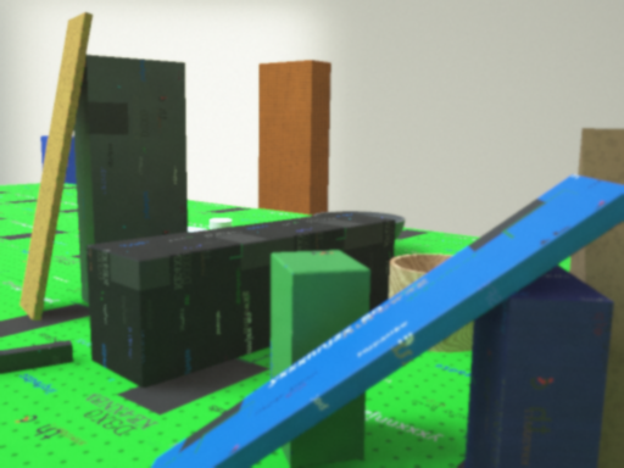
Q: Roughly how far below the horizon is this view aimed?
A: Roughly 10 deg.
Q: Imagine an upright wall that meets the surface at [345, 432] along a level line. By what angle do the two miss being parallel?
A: Roughly 0 deg.
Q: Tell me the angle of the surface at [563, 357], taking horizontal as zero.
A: Roughly 90 deg.
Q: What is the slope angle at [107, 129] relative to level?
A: Roughly 90 deg.
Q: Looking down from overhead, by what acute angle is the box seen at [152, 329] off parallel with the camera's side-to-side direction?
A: Roughly 47 deg.
